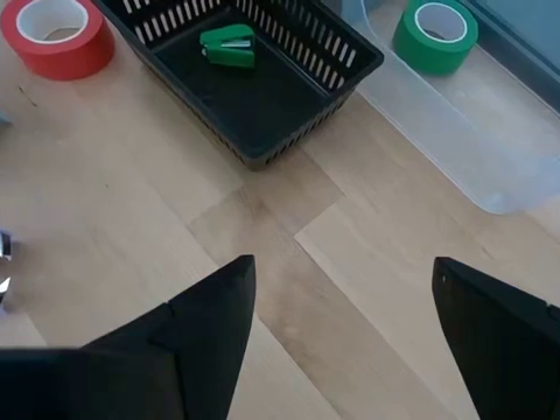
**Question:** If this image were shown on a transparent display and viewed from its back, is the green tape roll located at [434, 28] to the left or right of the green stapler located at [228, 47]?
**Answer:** Left.

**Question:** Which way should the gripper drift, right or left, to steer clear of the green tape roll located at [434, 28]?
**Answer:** Left.

